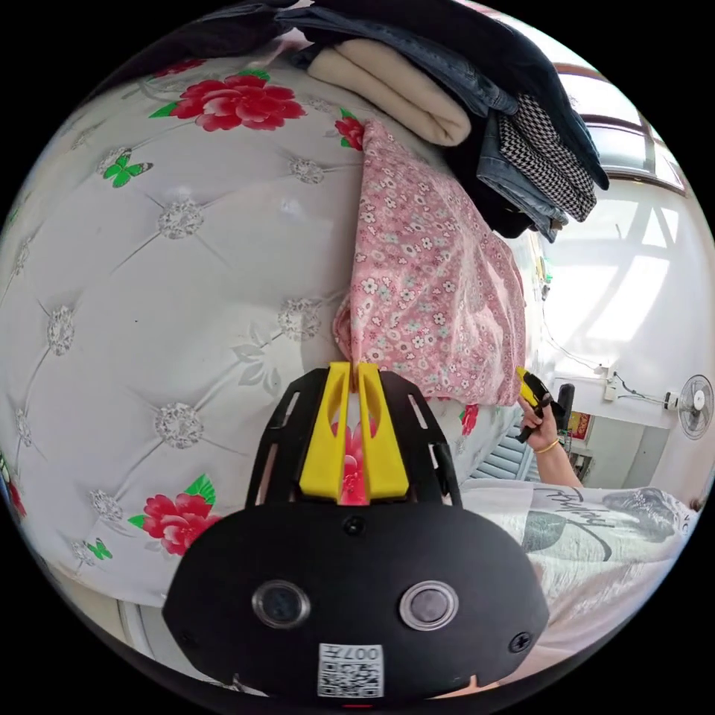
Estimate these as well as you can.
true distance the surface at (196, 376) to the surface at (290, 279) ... 11.1 cm
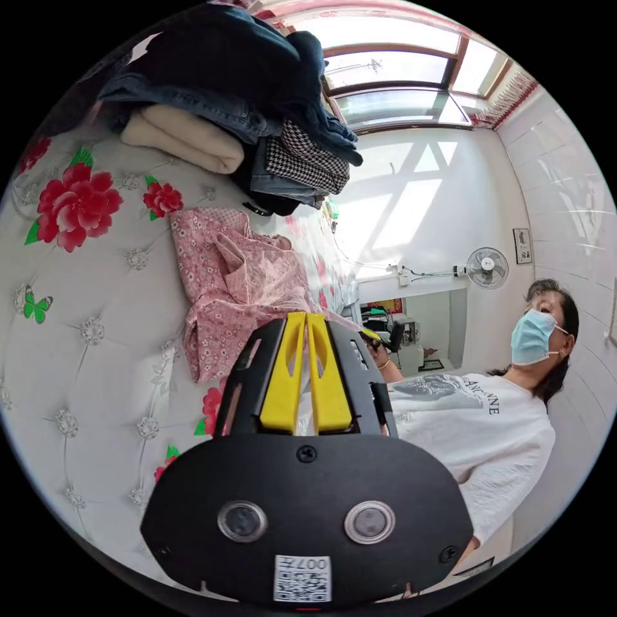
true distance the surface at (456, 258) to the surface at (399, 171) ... 130.3 cm
